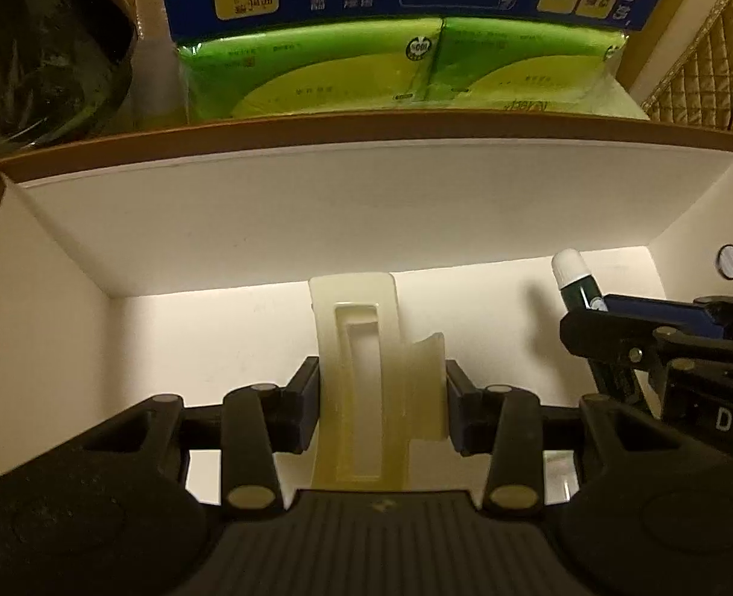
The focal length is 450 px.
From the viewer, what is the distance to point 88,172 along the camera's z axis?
0.422 ft

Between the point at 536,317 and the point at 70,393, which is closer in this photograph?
the point at 70,393

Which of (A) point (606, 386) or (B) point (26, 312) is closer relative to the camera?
(B) point (26, 312)

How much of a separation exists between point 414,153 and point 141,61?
0.505 feet

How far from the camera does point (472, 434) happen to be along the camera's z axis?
0.105 m

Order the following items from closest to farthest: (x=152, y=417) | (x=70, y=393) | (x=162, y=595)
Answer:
(x=162, y=595) < (x=152, y=417) < (x=70, y=393)

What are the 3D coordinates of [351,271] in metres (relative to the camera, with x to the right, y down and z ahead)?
(-0.008, -0.013, 0.227)

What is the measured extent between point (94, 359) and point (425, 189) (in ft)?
0.565

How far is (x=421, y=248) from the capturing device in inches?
8.49

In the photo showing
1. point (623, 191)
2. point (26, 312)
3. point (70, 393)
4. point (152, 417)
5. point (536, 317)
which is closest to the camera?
point (152, 417)

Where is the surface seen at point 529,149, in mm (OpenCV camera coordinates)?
(61, -55, 154)

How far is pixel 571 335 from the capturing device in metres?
0.163

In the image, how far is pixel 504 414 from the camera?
0.295ft

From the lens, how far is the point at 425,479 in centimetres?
20.0

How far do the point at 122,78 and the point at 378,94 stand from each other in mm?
133

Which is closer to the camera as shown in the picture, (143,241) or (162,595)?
(162,595)

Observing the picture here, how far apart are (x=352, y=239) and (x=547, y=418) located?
126 millimetres

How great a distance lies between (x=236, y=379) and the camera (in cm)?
21.1

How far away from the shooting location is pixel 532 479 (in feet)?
0.217

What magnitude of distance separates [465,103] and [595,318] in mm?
153

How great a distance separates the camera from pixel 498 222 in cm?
20.3

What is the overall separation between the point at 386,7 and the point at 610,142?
0.119m

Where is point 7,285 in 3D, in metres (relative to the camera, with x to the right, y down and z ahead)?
(-0.127, -0.001, 0.122)
